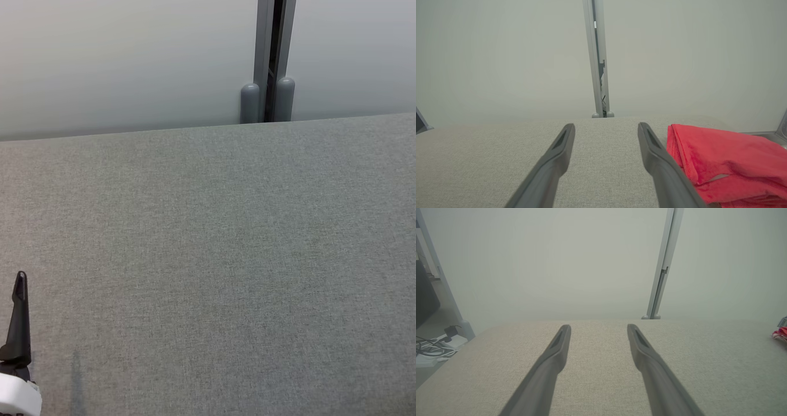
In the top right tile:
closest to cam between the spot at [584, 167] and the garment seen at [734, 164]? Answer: garment seen at [734, 164]
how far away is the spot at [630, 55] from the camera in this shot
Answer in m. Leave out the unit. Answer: 0.703
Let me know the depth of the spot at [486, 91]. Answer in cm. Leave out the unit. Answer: 78.9
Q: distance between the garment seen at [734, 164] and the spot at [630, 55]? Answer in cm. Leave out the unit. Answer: 58.4
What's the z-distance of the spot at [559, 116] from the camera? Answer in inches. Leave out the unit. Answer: 32.4
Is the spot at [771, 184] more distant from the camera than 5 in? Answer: yes
